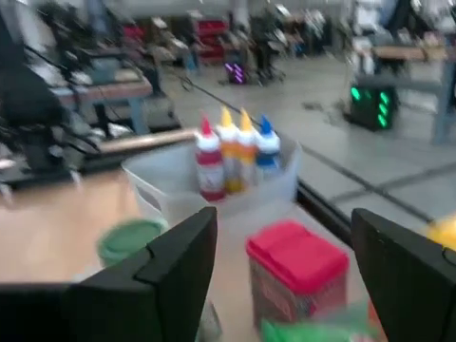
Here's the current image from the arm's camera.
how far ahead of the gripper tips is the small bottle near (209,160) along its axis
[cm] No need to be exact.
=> 29 centimeters.
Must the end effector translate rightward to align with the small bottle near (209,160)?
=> No.
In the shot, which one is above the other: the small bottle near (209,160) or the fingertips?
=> The small bottle near (209,160).
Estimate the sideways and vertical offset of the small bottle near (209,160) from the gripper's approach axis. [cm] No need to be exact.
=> Left by 8 centimeters, down by 8 centimeters.
